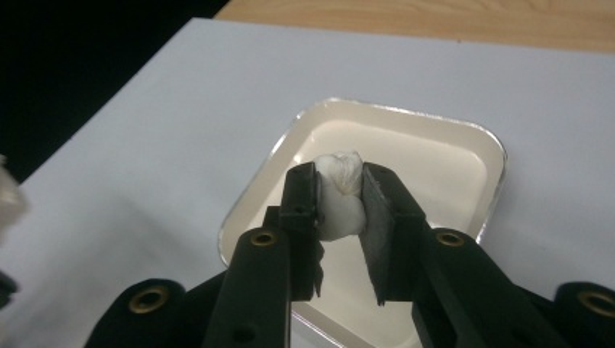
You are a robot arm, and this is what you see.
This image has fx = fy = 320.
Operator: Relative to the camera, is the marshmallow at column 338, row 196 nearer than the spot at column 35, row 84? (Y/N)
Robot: Y.
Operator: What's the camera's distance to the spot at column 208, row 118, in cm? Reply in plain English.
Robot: From the lens, the spot at column 208, row 118 is about 33.0 cm away.
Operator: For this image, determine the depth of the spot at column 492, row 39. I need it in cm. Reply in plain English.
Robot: The distance from the camera to the spot at column 492, row 39 is 27.8 cm.
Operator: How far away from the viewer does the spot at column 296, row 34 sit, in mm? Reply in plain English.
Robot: The z-distance from the camera to the spot at column 296, row 34 is 359 mm.
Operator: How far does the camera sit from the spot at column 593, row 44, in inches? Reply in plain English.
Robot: Looking through the camera, the spot at column 593, row 44 is about 9.4 in away.
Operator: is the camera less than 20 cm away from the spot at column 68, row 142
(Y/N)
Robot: N.
